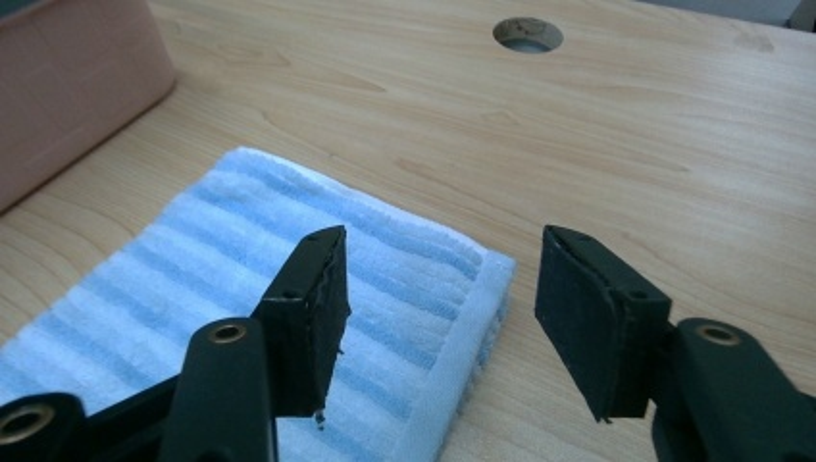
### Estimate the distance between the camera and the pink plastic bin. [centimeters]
Relative to the camera, the pink plastic bin sits at a depth of 20.3 cm.

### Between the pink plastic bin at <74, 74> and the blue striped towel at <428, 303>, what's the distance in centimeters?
The distance separating the pink plastic bin at <74, 74> and the blue striped towel at <428, 303> is roughly 20.5 cm.

